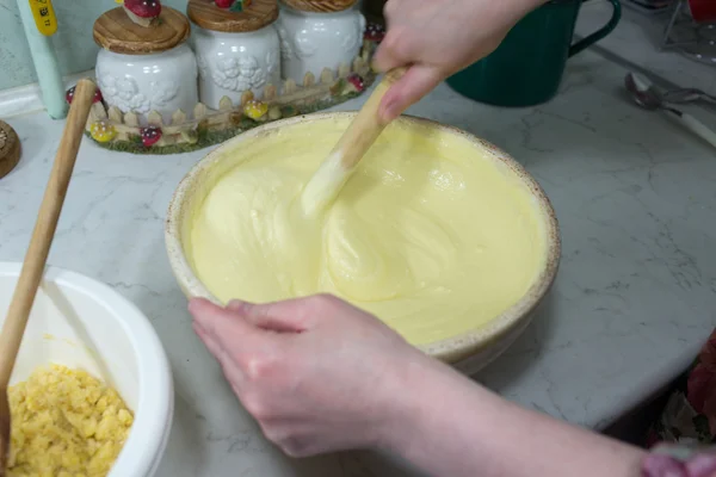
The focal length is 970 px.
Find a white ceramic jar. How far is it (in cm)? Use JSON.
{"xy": [147, 66], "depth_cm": 88.9}
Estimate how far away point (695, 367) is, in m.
0.787
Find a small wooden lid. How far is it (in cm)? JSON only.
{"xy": [139, 35], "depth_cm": 87.7}
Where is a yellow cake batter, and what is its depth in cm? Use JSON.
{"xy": [375, 229], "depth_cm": 82.9}
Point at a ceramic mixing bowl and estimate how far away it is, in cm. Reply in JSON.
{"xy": [448, 348], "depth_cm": 65.3}
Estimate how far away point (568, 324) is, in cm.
81.5
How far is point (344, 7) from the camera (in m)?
0.970
